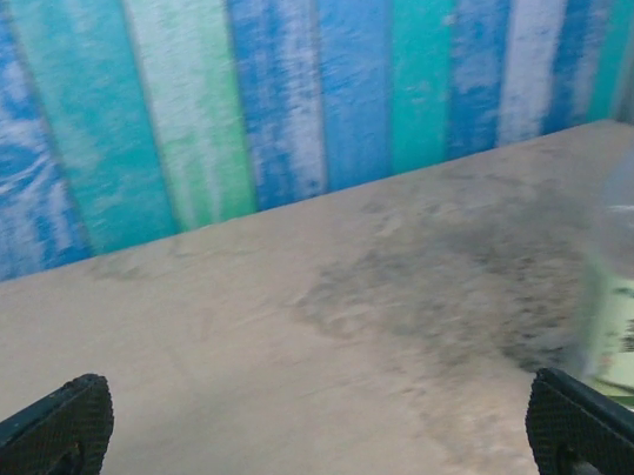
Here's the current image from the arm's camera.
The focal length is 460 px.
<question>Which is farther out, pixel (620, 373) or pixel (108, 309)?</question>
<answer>Pixel (108, 309).</answer>
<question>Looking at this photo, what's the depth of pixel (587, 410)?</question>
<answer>7.6 centimetres.</answer>
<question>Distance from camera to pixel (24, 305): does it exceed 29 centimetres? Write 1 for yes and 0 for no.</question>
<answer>1</answer>
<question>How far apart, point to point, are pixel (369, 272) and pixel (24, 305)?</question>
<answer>31.6 centimetres.</answer>
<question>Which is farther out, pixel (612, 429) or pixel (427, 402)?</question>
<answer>Pixel (427, 402).</answer>
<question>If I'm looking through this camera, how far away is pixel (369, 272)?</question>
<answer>42.5 centimetres.</answer>
